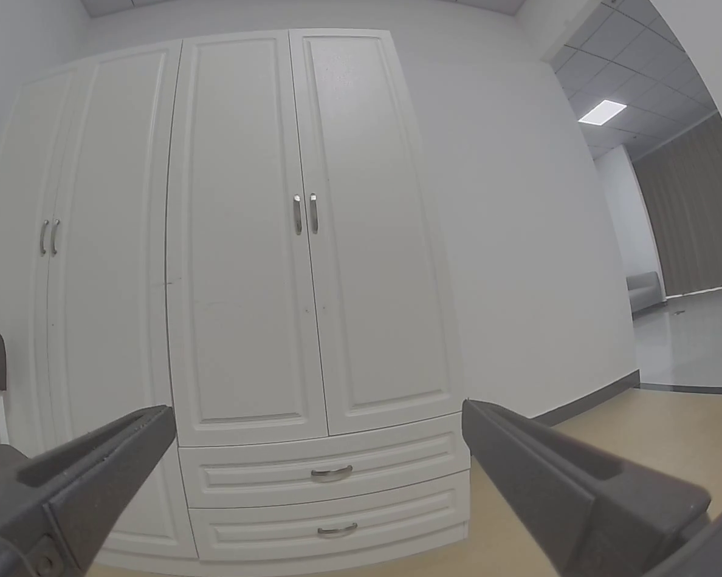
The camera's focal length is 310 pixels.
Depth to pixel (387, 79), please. 37.6 in
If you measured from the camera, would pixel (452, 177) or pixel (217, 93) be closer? Pixel (217, 93)
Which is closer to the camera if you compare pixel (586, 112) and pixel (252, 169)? Pixel (252, 169)
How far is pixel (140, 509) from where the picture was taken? 25.7 in
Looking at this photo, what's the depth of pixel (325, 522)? 30.1 in
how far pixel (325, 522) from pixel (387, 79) 54.5 in
